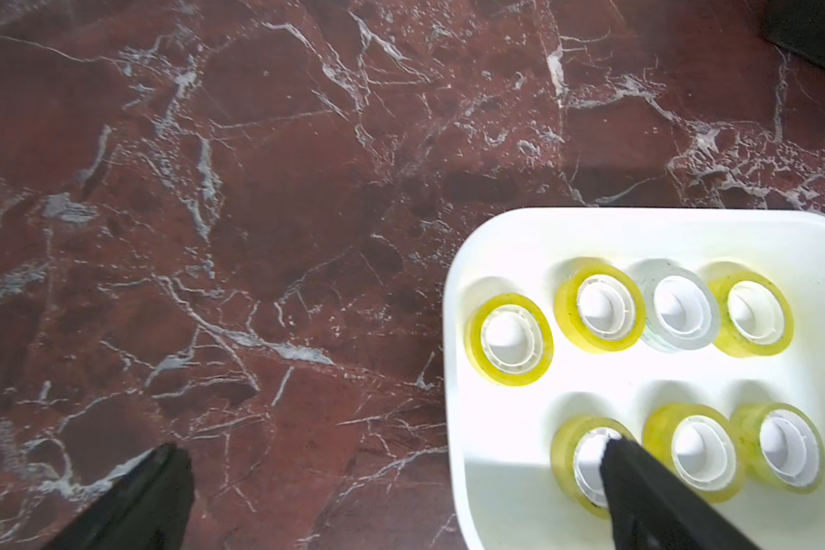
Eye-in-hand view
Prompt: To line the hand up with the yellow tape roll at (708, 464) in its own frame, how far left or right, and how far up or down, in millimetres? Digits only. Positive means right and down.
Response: +173, +137

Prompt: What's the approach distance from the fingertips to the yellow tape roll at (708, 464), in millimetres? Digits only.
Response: 93

